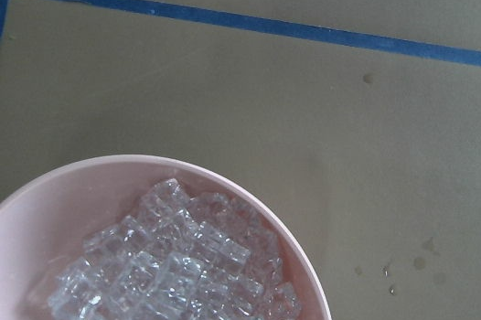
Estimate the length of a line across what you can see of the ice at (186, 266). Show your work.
Real size ~ 13.7 cm
Endpoints: (68, 266), (282, 266)
Apparent size = 282 - 68 = 214 px
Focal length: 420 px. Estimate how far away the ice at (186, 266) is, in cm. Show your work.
Depth = focal length * real size / apparent size = 420 * 13.7 / 214 = 26.9 cm
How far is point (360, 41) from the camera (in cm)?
29.8
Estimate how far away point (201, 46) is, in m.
0.303
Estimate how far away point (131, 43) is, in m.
0.306
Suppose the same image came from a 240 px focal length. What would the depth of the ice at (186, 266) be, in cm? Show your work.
Depth = focal length * real size / apparent size = 240 * 13.7 / 214 = 15.4 cm
